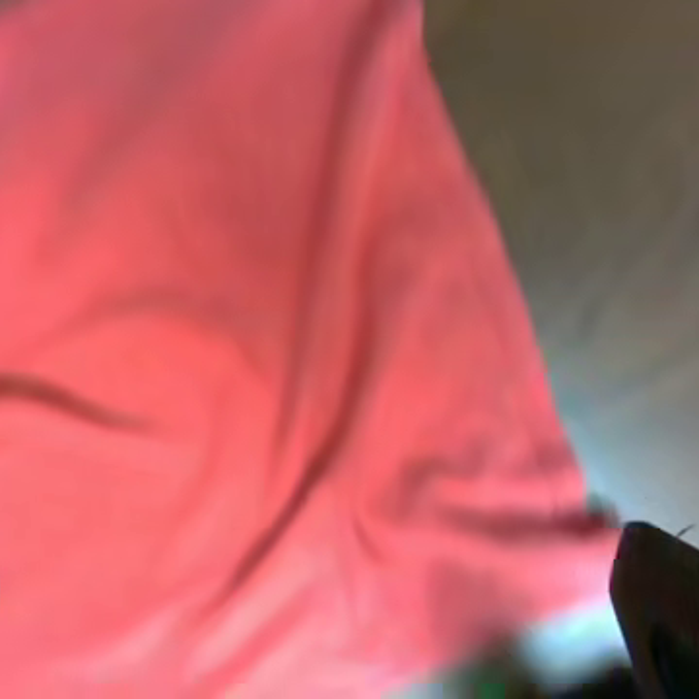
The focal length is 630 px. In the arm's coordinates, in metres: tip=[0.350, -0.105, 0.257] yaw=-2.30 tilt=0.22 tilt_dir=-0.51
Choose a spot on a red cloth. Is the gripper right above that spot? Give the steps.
Red cloth: pixel (101, 303)
Spot straight below the gripper: (323, 305)
Gap right in the image ≈ -0.128 m
Gap up in the image ≈ -0.001 m
Image right, in the arm's axes = (cos(yaw), sin(yaw)) = (cos(-2.30), sin(-2.30)) = (-0.666, -0.746)
Image up, in the arm's axes = (-sin(yaw), cos(yaw)) = (0.746, -0.666)
Move = gap right × image right + gap up × image up = -0.128 × (-0.666, -0.746) + (-0.001) × (0.746, -0.666) = (0.085, 0.096) m
Goal = tip + move = (0.350, -0.105) + (0.085, 0.096) = (0.435, -0.009) m
Distance to move = √(0.085² + 0.096²) = 0.128 m
Lined up (within 0.02 m)? 0.128 ≥ 0.02, so no
